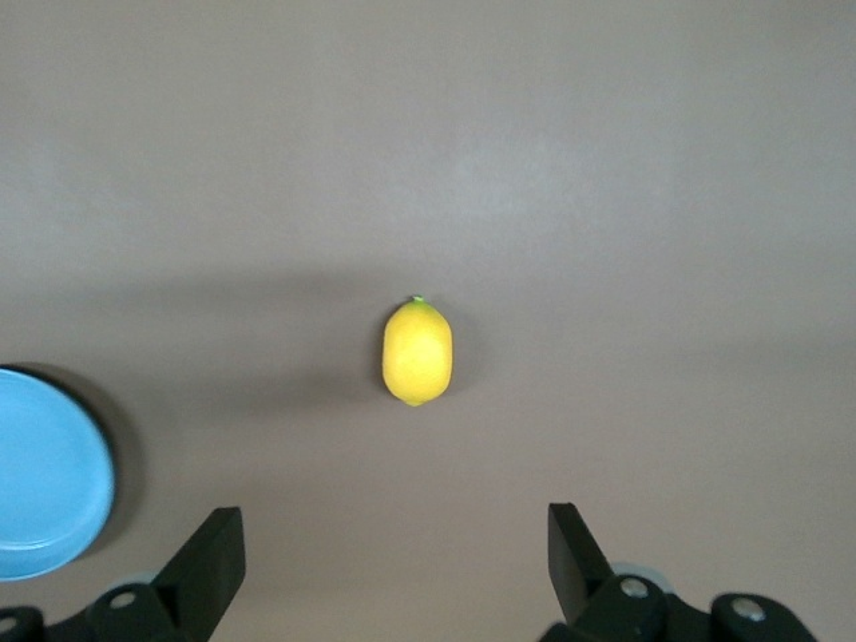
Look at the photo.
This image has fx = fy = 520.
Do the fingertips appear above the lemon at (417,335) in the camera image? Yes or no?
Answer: no
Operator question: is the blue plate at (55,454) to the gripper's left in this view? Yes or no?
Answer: yes
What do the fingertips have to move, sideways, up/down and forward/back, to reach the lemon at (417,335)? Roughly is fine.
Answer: 0 centimeters to the right / 2 centimeters up / 25 centimeters forward
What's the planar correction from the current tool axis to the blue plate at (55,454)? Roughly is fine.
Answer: 32 centimeters to the left / 9 centimeters down
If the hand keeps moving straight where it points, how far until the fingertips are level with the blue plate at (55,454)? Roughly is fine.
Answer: about 29 centimeters
